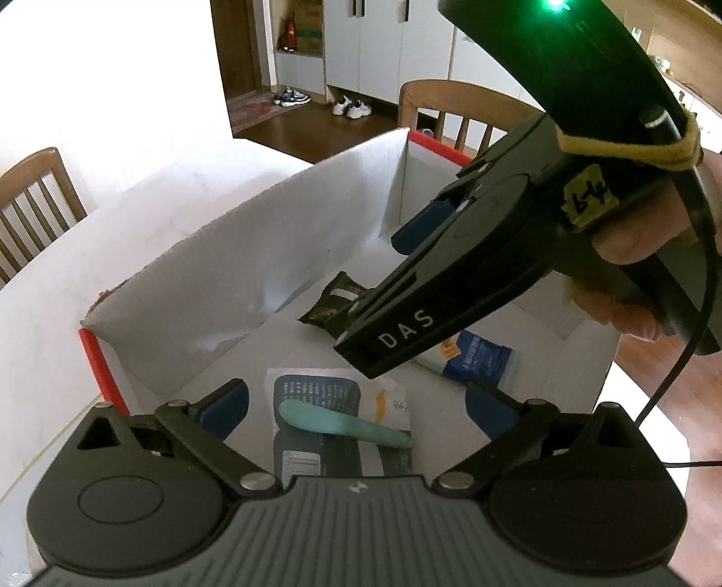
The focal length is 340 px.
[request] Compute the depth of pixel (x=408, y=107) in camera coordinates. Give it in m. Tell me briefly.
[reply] The distance between the lens and pixel (x=408, y=107) is 0.657 metres.
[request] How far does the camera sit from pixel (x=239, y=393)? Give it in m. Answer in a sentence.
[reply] As far as I can tell, pixel (x=239, y=393) is 0.118 metres from the camera.
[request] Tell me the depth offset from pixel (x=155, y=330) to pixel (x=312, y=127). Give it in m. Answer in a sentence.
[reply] The camera's distance to pixel (x=312, y=127) is greater than its distance to pixel (x=155, y=330) by 1.898 metres.
